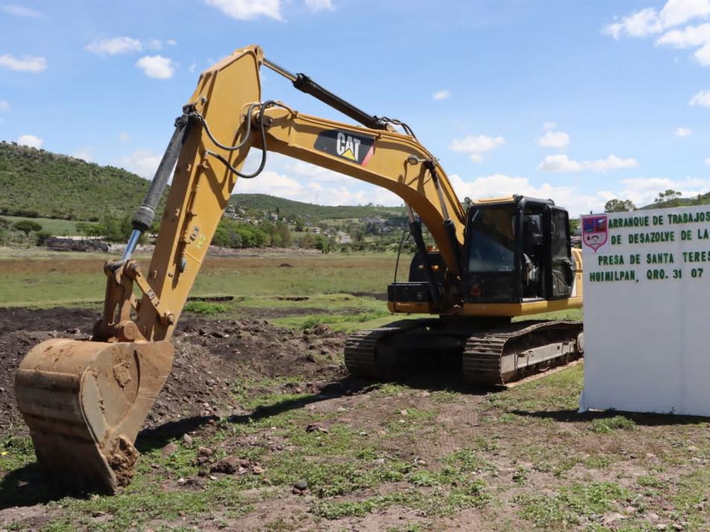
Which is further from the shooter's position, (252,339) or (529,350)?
(252,339)

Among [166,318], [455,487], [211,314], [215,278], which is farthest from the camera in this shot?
[215,278]

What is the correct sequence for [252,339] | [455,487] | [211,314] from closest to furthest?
[455,487]
[252,339]
[211,314]

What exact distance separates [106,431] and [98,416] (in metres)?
0.18

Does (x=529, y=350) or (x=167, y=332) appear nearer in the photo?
(x=167, y=332)

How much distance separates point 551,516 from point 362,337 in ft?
23.3

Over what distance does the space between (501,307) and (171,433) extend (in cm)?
556

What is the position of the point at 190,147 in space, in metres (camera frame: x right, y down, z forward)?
(-1.88, -1.36, 8.55)

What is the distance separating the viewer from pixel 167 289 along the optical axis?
815 centimetres

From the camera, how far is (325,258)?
62606 mm

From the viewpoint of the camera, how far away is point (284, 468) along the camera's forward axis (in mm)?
7641

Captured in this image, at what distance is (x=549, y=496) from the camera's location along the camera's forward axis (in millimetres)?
6441

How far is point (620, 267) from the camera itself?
33.0ft

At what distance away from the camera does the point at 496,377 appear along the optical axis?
11.3 m

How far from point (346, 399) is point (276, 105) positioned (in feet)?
14.8

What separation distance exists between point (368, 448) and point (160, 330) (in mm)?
2604

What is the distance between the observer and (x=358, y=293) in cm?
3472

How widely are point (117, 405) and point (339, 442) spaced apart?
8.77ft

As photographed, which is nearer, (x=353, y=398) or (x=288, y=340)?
(x=353, y=398)

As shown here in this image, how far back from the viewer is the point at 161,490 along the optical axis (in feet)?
23.4

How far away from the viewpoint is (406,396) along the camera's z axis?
1134cm

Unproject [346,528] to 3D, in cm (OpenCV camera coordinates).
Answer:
(-7, 208, 590)

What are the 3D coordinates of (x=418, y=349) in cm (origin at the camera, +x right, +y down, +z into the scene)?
(114, 148, 1326)
